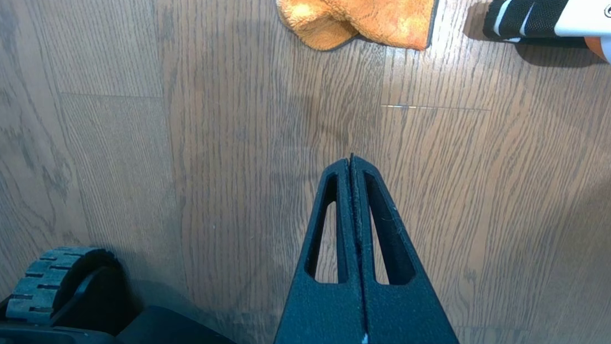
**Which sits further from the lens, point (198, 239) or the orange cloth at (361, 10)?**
point (198, 239)

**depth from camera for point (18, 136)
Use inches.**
18.2in

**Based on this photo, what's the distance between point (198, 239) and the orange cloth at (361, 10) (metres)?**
0.348m

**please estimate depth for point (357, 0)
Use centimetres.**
32.9cm

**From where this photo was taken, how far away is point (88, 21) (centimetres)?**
40.8cm

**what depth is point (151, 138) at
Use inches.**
17.6in

